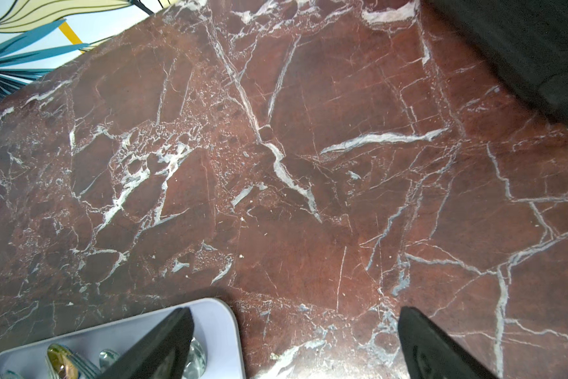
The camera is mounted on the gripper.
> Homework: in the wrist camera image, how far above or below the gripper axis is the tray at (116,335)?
182 mm down
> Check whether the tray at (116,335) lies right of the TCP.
Nope
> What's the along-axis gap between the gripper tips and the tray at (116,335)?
106 mm
